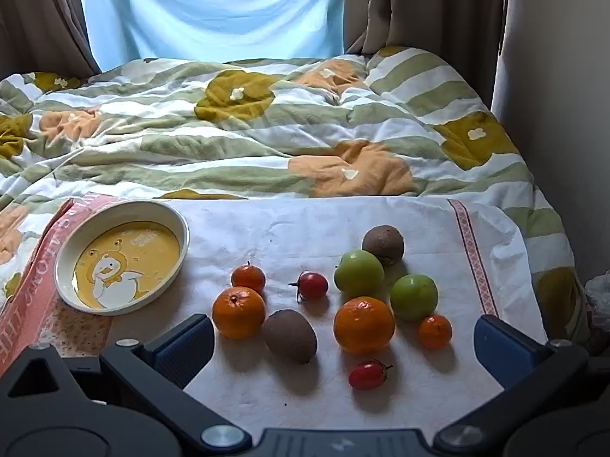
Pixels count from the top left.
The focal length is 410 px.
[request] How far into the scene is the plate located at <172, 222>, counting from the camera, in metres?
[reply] approximately 0.53 m
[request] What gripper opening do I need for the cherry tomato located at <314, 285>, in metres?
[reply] approximately 0.04 m
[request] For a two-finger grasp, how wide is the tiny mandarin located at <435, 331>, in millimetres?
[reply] approximately 38 mm
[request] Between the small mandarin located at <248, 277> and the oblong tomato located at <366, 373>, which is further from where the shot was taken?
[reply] the small mandarin
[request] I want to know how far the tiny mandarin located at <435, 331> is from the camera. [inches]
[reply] approximately 16 in
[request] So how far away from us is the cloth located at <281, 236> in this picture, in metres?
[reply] approximately 0.54 m
